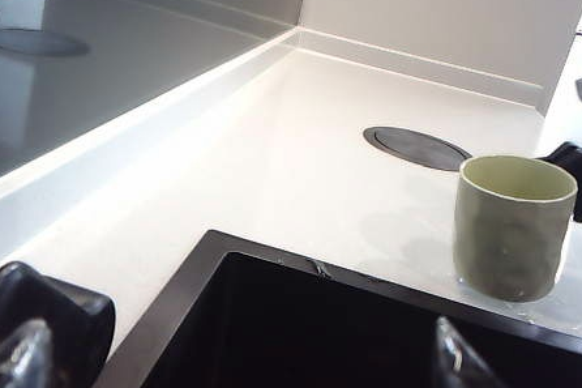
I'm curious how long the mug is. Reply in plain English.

I'd put the mug at 12.2 centimeters.

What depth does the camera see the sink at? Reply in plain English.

Looks like 46.5 centimeters.

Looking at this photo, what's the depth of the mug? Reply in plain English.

It's roughly 44.9 centimeters from the lens.

